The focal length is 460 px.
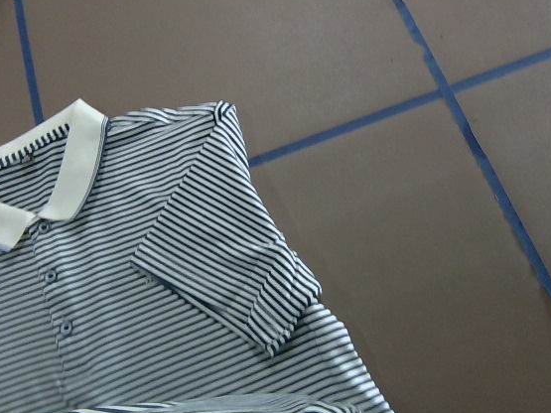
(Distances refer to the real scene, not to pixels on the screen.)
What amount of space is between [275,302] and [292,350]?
4.2cm

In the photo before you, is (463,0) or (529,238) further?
(463,0)

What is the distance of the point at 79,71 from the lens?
0.499 m

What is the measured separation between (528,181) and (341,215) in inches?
6.56

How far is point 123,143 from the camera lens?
0.457m

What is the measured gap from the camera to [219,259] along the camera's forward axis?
39.7cm

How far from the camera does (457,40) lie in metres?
0.455

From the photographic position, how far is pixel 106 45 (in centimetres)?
50.5

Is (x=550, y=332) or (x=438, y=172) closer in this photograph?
(x=550, y=332)

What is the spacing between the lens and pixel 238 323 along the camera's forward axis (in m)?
0.381

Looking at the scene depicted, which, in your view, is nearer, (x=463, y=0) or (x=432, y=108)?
(x=432, y=108)

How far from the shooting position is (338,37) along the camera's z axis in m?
0.473

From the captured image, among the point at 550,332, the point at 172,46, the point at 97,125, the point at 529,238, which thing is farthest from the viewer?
the point at 172,46

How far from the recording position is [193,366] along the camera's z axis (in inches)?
15.16

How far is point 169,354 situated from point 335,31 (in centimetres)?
35.4

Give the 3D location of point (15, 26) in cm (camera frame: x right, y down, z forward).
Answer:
(-30.1, -20.9, 53.1)

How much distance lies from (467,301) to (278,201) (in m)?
0.182

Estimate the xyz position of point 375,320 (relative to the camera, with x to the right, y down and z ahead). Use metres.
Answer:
(0.084, 0.095, 0.382)

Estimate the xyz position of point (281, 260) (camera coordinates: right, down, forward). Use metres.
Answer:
(0.005, 0.045, 0.383)

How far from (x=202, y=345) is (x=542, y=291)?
0.935 ft

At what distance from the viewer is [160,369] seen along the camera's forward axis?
38.8 centimetres

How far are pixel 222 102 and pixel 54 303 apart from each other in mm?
245

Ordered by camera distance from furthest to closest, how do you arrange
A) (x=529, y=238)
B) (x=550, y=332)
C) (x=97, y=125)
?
(x=97, y=125), (x=529, y=238), (x=550, y=332)
